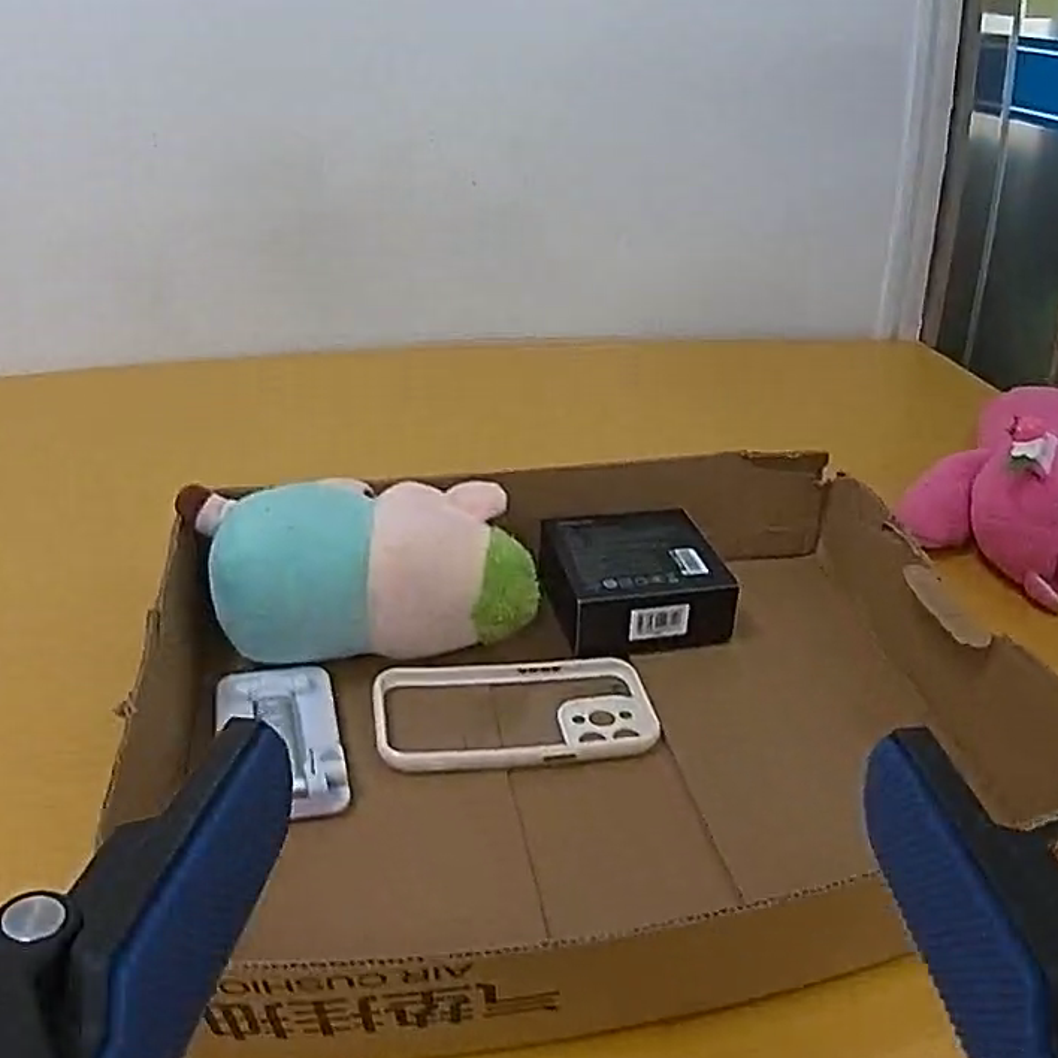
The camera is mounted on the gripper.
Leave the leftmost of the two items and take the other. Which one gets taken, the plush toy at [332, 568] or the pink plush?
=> The pink plush.
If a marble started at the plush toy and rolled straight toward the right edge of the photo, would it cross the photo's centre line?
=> Yes.
